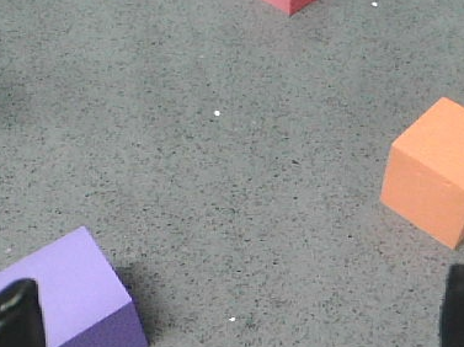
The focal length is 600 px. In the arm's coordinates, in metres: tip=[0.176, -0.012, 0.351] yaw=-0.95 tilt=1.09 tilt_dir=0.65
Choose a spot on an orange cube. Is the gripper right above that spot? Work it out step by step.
Orange cube: at (452, 170)
Where the gripper would land: below the picture
Offset right in the picture ≈ 0.115 m
Offset up in the picture ≈ 0.183 m
Picture right, in the arm's axes = (cos(yaw), sin(yaw)) = (cos(-0.95), sin(-0.95)) = (0.582, -0.813)
Picture up, in the arm's axes = (-sin(yaw), cos(yaw)) = (0.813, 0.582)
Move = offset right * picture right + offset up * picture up = 0.115 * (0.582, -0.813) + 0.183 * (0.813, 0.582) = (0.216, 0.013) m
New position = tip + move = (0.176, -0.012) + (0.216, 0.013) = (0.392, 0.001) m
Distance to move = sqrt(0.216^2 + 0.013^2) = 0.216 m
Lined up (within 0.02 m)? 0.216 >= 0.02, so no
